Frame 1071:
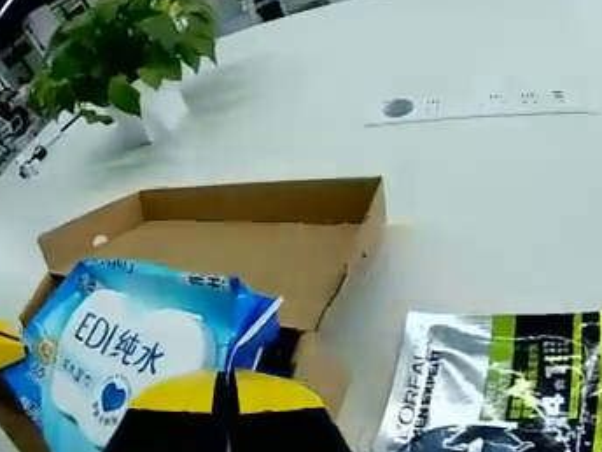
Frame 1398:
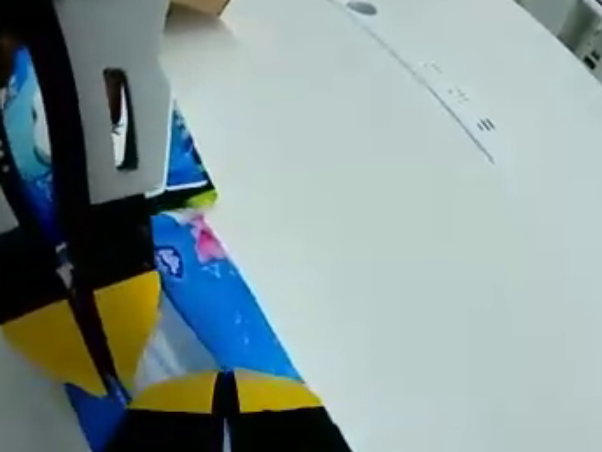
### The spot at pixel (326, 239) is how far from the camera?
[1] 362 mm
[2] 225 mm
2

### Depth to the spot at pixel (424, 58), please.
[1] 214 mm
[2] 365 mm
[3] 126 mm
2

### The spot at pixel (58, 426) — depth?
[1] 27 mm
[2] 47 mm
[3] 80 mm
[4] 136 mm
4

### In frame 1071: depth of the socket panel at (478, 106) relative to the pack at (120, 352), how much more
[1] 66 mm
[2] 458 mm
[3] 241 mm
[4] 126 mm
3

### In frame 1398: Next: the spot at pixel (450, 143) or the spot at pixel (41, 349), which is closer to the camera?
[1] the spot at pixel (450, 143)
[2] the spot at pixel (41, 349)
2

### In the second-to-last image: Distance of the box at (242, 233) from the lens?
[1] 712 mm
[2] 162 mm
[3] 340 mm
3

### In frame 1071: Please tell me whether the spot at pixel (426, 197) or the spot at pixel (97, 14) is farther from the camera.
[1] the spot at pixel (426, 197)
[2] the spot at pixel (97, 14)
2

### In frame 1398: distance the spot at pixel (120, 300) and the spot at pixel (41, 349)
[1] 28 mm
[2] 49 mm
1

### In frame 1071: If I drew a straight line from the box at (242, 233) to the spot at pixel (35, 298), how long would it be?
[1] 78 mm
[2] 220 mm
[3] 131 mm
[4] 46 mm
2

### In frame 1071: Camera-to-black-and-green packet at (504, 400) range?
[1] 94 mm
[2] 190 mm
2

